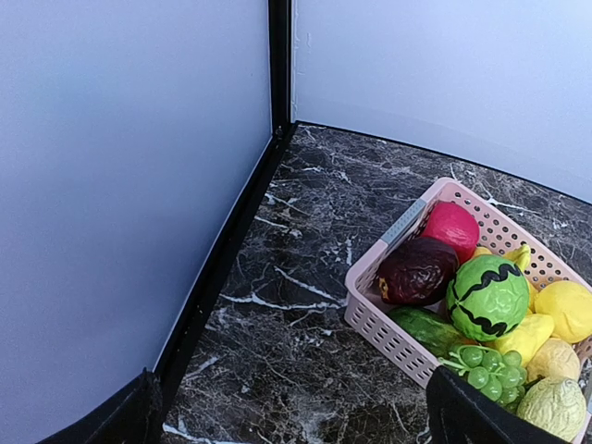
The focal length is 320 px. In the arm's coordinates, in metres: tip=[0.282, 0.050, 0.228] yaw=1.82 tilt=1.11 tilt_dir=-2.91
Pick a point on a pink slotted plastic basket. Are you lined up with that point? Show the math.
Pink slotted plastic basket: pixel (502, 235)
Where the gripper would land, going straight down: (287, 425)
Error right in the picture: about 0.261 m
Error up in the picture: about 0.178 m
Picture right, in the arm's axes = (cos(yaw), sin(yaw)) = (cos(1.82), sin(1.82)) = (-0.247, 0.969)
Picture up, in the arm's axes = (-sin(yaw), cos(yaw)) = (-0.969, -0.247)
Move = error right * picture right + error up * picture up = 0.261 * (-0.247, 0.969) + 0.178 * (-0.969, -0.247) = (-0.237, 0.209) m
New position = tip + move = (0.282, 0.050) + (-0.237, 0.209) = (0.045, 0.259) m
Length of the move = sqrt((-0.237)^2 + 0.209^2) = 0.316 m
Lined up (within 0.02 m)? 0.316 >= 0.02, so no
